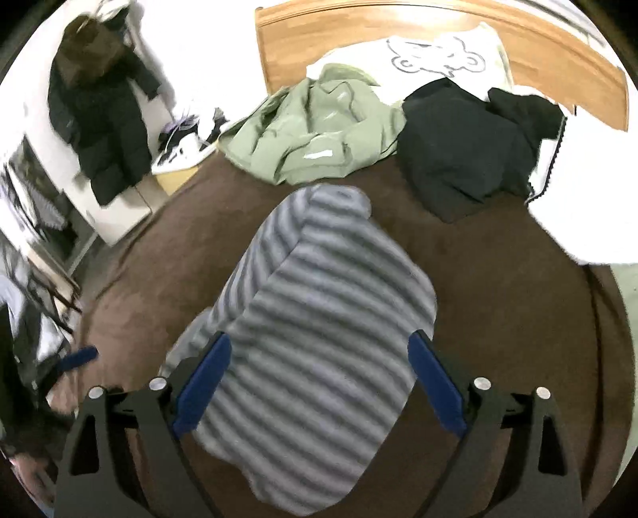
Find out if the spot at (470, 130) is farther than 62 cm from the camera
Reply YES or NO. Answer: NO
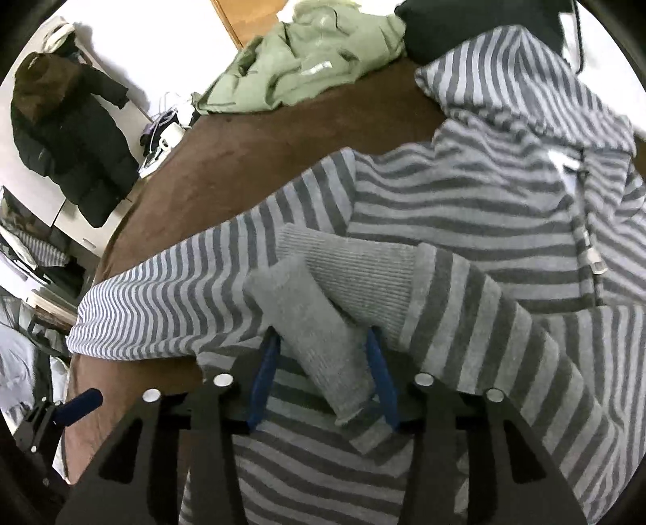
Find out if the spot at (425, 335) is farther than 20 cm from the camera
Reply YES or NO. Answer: NO
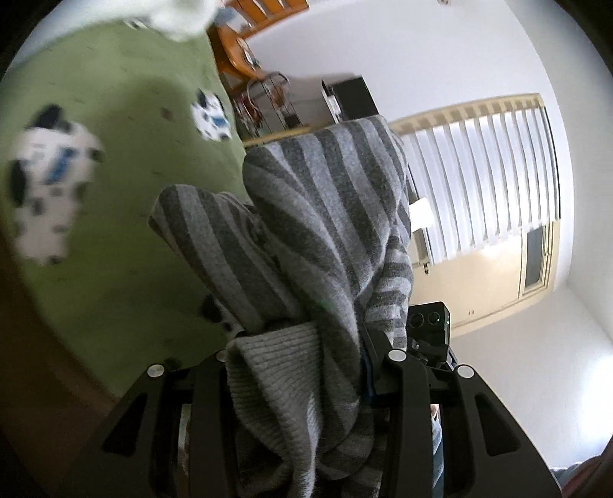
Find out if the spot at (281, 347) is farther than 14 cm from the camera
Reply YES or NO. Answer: NO
